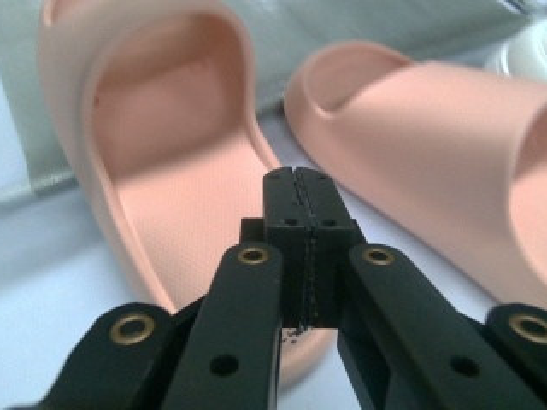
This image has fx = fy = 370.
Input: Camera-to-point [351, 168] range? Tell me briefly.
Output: Estimated at 20.7 centimetres.
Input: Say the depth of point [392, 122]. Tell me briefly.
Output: Around 18.4 centimetres.
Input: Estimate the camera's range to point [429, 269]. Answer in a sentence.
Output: That's 20.7 centimetres.
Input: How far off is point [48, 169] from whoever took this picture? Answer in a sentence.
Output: It's about 20.4 centimetres away.
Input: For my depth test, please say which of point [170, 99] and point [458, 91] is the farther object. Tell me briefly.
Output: Probably point [170, 99].
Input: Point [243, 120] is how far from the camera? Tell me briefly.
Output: Roughly 22.9 centimetres from the viewpoint.
